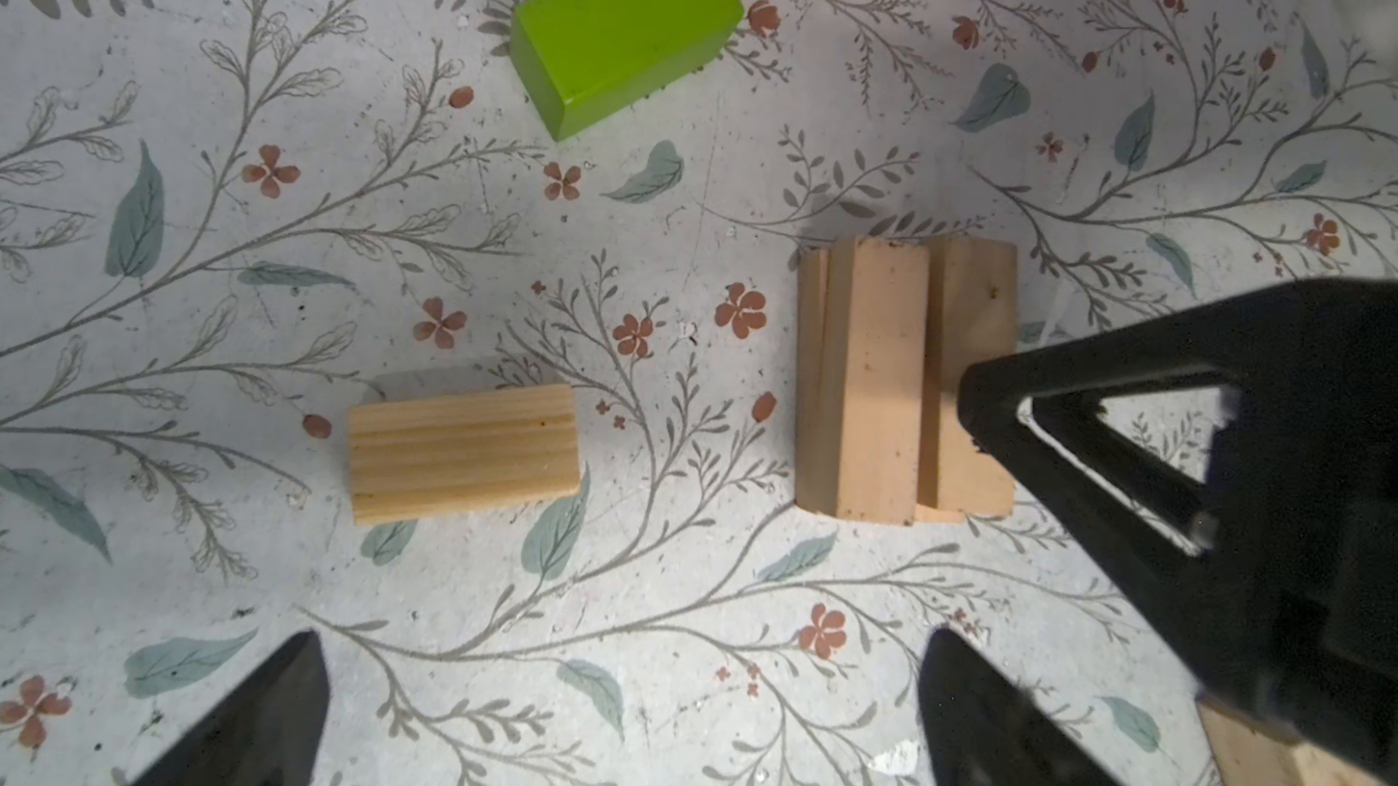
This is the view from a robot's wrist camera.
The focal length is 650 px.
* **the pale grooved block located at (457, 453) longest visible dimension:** 6.0 cm
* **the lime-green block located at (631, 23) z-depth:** 18.1 cm
